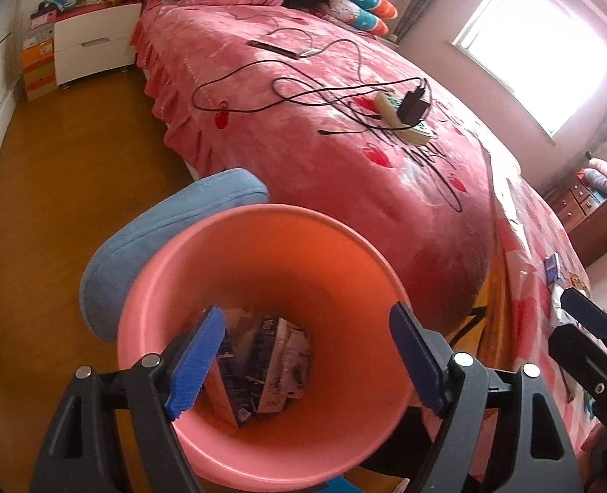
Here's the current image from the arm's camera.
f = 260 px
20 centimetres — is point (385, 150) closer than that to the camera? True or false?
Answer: false
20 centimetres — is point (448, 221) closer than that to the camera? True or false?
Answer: false
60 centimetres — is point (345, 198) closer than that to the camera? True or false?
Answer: true
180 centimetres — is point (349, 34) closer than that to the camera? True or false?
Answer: true
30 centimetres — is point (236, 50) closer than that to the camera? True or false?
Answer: false
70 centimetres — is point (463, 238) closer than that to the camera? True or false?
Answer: true
